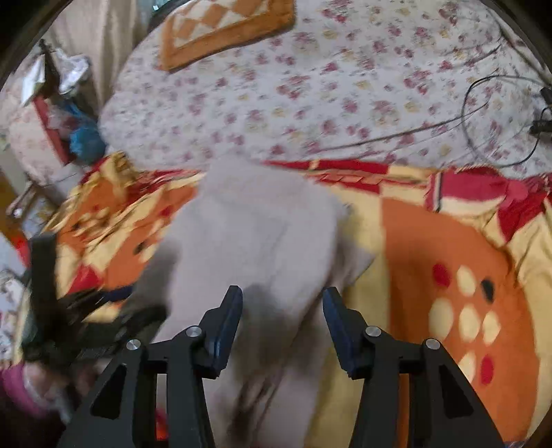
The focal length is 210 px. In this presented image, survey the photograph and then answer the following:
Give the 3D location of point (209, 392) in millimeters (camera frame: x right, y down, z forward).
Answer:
(-43, 97, 100)

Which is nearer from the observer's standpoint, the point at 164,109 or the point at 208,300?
the point at 208,300

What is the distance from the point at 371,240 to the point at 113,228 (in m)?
0.567

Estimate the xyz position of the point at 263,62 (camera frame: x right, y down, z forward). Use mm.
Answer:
(-36, -379, 348)

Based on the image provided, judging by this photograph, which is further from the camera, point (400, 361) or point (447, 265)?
point (447, 265)

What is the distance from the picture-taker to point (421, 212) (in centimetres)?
25.6

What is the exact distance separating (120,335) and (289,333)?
13.1 cm

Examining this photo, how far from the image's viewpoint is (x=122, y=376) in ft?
0.161

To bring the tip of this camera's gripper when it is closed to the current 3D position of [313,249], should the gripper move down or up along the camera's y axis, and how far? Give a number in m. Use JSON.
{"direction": "up", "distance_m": 0.027}

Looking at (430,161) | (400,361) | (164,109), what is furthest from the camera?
(164,109)

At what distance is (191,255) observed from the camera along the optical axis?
0.189 meters

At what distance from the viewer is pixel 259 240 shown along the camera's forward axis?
172mm

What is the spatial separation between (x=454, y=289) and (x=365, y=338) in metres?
0.185

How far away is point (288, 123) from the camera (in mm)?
370

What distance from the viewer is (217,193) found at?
0.232 meters

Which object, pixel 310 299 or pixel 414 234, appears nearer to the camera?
pixel 310 299

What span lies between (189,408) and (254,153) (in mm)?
448

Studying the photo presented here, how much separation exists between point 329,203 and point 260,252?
0.071 meters

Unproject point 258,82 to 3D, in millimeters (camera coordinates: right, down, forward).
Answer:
(-46, -334, 371)

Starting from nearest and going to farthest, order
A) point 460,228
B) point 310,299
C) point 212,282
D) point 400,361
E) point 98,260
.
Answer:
1. point 400,361
2. point 310,299
3. point 212,282
4. point 460,228
5. point 98,260

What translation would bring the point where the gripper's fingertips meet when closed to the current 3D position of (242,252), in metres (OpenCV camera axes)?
(-0.031, -0.023, 0.039)

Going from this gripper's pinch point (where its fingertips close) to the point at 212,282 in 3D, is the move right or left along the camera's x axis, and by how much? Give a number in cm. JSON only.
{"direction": "left", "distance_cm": 5.4}

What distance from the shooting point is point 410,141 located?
0.303 meters

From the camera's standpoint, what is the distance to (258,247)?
16.7cm

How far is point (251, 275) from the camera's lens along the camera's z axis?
151 mm

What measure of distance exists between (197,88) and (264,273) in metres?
0.522

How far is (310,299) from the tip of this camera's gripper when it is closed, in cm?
2.1
